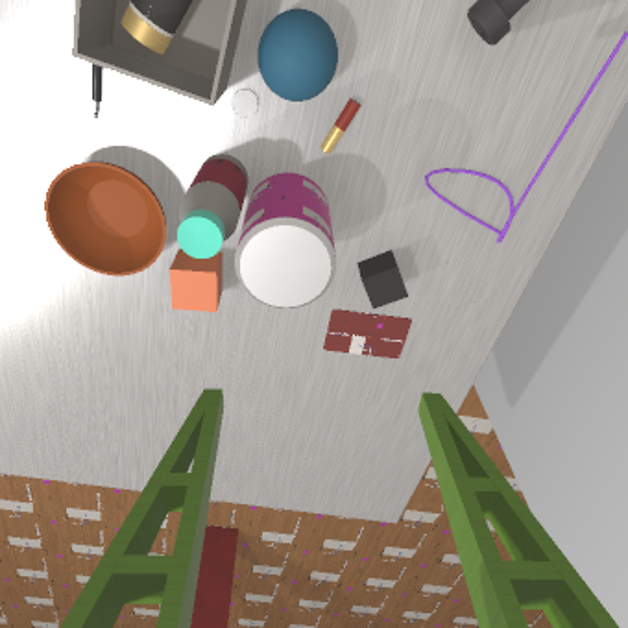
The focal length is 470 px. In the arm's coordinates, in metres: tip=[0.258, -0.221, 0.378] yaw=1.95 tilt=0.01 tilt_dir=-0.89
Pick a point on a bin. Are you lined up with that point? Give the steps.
Bin: pixel (185, 47)
Where the gripper would land: (305, 125)
Offset right in the image ≈ -0.093 m
Offset up in the image ≈ 0.053 m
Image right, in the arm's axes = (cos(yaw), sin(yaw)) = (cos(1.95), sin(1.95)) = (-0.370, 0.929)
Image up, in the arm's axes = (-sin(yaw), cos(yaw)) = (-0.929, -0.370)
Move = offset right · image right + offset up · image up = -0.093 · (-0.370, 0.929) + 0.053 · (-0.929, -0.370) = (-0.015, -0.106) m
New position = tip + move = (0.258, -0.221) + (-0.015, -0.106) = (0.243, -0.327) m
Length of the move = √((-0.015)² + (-0.106)²) = 0.107 m
Lined up (within 0.02 m)? 0.107 ≥ 0.02, so no
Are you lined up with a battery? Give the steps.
Battery: pixel (340, 126)
Where the gripper would land: (305, 125)
Offset right in the image ≈ 0.028 m
Offset up in the image ≈ 0.002 m
Image right, in the arm's axes = (cos(yaw), sin(yaw)) = (cos(1.95), sin(1.95)) = (-0.370, 0.929)
Image up, in the arm's axes = (-sin(yaw), cos(yaw)) = (-0.929, -0.370)
Move = offset right · image right + offset up · image up = 0.028 · (-0.370, 0.929) + 0.002 · (-0.929, -0.370) = (-0.012, 0.025) m
New position = tip + move = (0.258, -0.221) + (-0.012, 0.025) = (0.246, -0.196) m
Length of the move = √((-0.012)² + 0.025²) = 0.028 m
Lined up (within 0.02 m)? 0.028 ≥ 0.02, so no
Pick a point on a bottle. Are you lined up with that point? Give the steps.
Bottle: pixel (211, 205)
Where the gripper would land: (305, 125)
Offset right in the image ≈ -0.064 m
Offset up in the image ≈ -0.031 m
Image right, in the arm's axes = (cos(yaw), sin(yaw)) = (cos(1.95), sin(1.95)) = (-0.370, 0.929)
Image up, in the arm's axes = (-sin(yaw), cos(yaw)) = (-0.929, -0.370)
Move = offset right · image right + offset up · image up = -0.064 · (-0.370, 0.929) + (-0.031) · (-0.929, -0.370) = (0.052, -0.048) m
New position = tip + move = (0.258, -0.221) + (0.052, -0.048) = (0.310, -0.269) m
Length of the move = √(0.052² + (-0.048)²) = 0.071 m
Lined up (within 0.02 m)? 0.071 ≥ 0.02, so no
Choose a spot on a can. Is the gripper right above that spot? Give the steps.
Can: pixel (287, 242)
Where the gripper would land: (305, 125)
Offset right in the image ≈ -0.012 m
Offset up in the image ≈ -0.054 m
Image right, in the arm's axes = (cos(yaw), sin(yaw)) = (cos(1.95), sin(1.95)) = (-0.370, 0.929)
Image up, in the arm's axes = (-sin(yaw), cos(yaw)) = (-0.929, -0.370)
Move = offset right · image right + offset up · image up = -0.012 · (-0.370, 0.929) + (-0.054) · (-0.929, -0.370) = (0.055, 0.009) m
New position = tip + move = (0.258, -0.221) + (0.055, 0.009) = (0.313, -0.212) m
Length of the move = √(0.055² + 0.009²) = 0.056 m
Lined up (within 0.02 m)? 0.056 ≥ 0.02, so no
